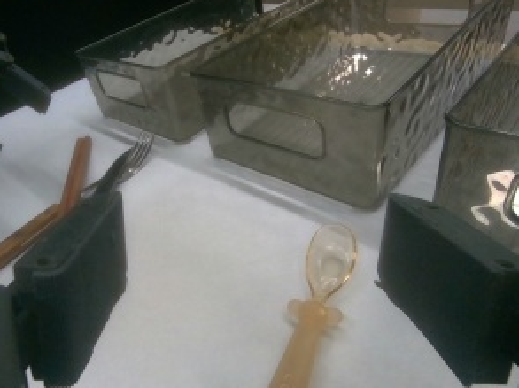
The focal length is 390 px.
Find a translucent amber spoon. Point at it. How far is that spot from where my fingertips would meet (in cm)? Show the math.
Where the fingertips would meet: at (247, 212), depth ≈ 11.2 cm
Translucent amber spoon: at (325, 270), depth ≈ 22.2 cm
Forward = object depth − fingertip depth = 22.2 − 11.2 = 11.0 cm
Right of the fingertips ≈ 5.3 cm
Down from the fingertips ≈ 4.0 cm
Total distance = √(forward² + right² + down²) = √(11.0² + 5.3² + 4.0²) = 12.8 cm
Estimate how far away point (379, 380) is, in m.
0.169
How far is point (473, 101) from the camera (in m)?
0.201
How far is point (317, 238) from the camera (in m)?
0.241
